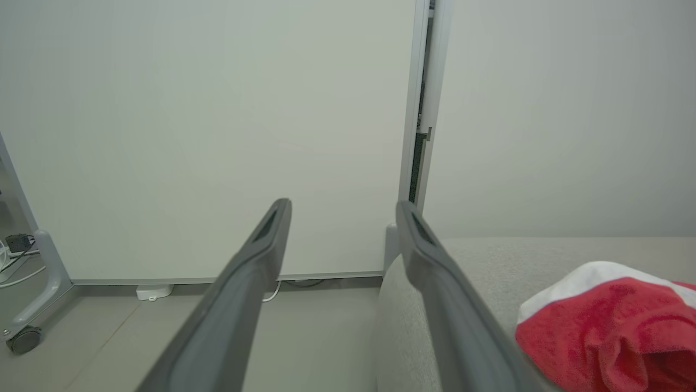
How far is the surface at (406, 42) from where the picture was taken? Spell it out.
=> fifty-seven centimetres
How far is the surface at (601, 196) from where the picture was taken? Spell it out.
=> seventy-four centimetres
How far is the surface at (567, 148) from where the picture was taken? Spell it out.
=> sixty-eight centimetres
How far is the surface at (368, 289) from where the picture was taken? Spell it out.
=> eighty-four centimetres
How far is the surface at (521, 65) from where the picture was taken? Spell it out.
=> fifty-nine centimetres
How far is the surface at (226, 308) from where the picture was taken? Spell it out.
=> six centimetres
